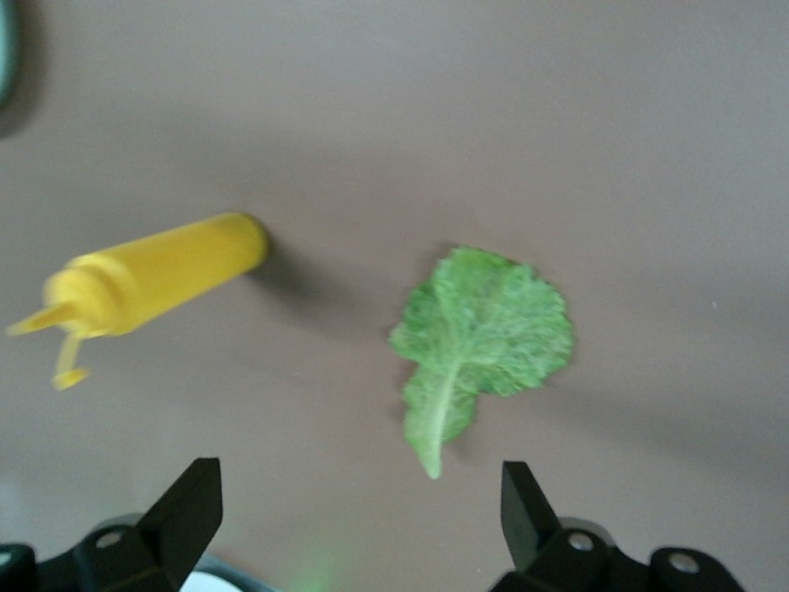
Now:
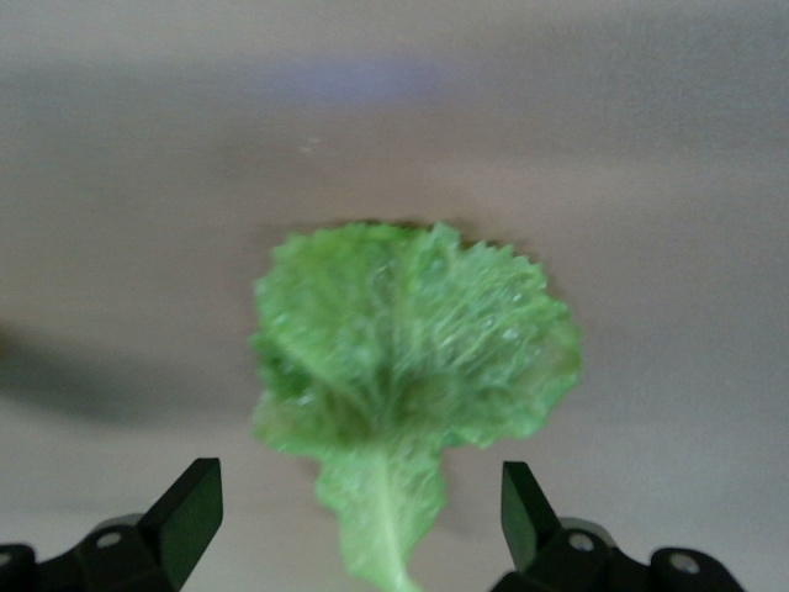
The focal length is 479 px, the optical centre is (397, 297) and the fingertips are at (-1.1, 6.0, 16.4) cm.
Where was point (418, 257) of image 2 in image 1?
[510, 275]
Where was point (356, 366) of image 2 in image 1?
[463, 317]
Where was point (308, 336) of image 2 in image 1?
[450, 293]
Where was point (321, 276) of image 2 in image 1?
[466, 270]
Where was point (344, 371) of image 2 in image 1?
[457, 317]
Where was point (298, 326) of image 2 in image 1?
[447, 288]
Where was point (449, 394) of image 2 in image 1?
[501, 348]
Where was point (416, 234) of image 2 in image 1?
[512, 266]
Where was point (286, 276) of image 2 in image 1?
[454, 263]
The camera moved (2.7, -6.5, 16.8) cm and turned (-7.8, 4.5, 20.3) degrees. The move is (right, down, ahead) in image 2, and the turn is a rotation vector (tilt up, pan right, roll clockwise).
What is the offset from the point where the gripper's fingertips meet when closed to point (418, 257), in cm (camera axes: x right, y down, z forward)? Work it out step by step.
Same point in image 1: (510, 275)
Lens distortion: small
With the camera's turn undone = (510, 275) rotated by (7.8, -4.5, -20.3) degrees = (447, 179)
Parallax in y = 179 - 257 = -78 px
Pixels from centre = 179 - 297 = -118 px
Depth = (focal length * move down - pixels from centre * move ahead) / parallax = (479 * (-6.5) - (-118) * 16.8) / (-78) = (-3113.5 - (-1982.4)) / (-78) = -1131.1 / (-78) = 14.5 cm
Right of the camera = (x - centre x) * depth / focal length = (418 - 397) * 14.5 / 479 = 0.6 cm
Down from the camera = (y - centre y) * depth / focal length = (257 - 297) * 14.5 / 479 = -1.2 cm
From the fingertips = (right, down, depth) - fingertips = (0.6, -1.2, 14.5) - (-1.1, 6.0, 16.4) = (1.7, -7.2, -1.9) cm
Between the fingers? no
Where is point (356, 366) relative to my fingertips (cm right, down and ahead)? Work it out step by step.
Same point in image 1: (463, 317)
Lens distortion: small
With the camera's turn undone = (463, 317) rotated by (7.8, -4.5, -20.3) degrees = (417, 235)
Parallax in y = 235 - 366 = -131 px
Pixels from centre = 235 - 297 = -62 px
Depth = (focal length * move down - pixels from centre * move ahead) / parallax = (479 * (-6.5) - (-62) * 16.8) / (-131) = (-3113.5 - (-1041.6)) / (-131) = -2071.9 / (-131) = 15.8 cm
Right of the camera = (x - centre x) * depth / focal length = (356 - 397) * 15.8 / 479 = -1.4 cm
Down from the camera = (y - centre y) * depth / focal length = (366 - 297) * 15.8 / 479 = 2.3 cm
From the fingertips = (right, down, depth) - fingertips = (-1.4, 2.3, 15.8) - (-1.1, 6.0, 16.4) = (-0.3, -3.7, -0.6) cm
Between the fingers? no
